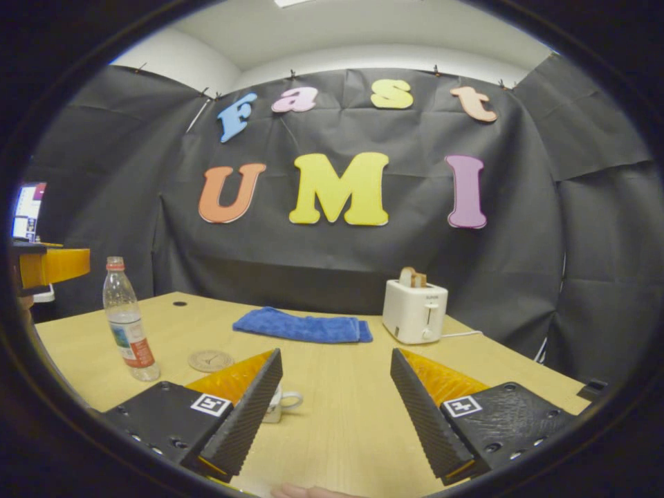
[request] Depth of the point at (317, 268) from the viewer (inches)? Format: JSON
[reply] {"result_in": 30.9}
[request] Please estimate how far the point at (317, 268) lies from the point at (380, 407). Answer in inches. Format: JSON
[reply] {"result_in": 22.8}
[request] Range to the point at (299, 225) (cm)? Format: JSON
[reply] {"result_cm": 82.0}
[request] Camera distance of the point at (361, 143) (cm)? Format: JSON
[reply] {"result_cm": 81.9}
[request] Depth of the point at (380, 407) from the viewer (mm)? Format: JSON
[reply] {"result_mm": 254}
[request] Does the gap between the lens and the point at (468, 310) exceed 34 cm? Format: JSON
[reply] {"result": true}
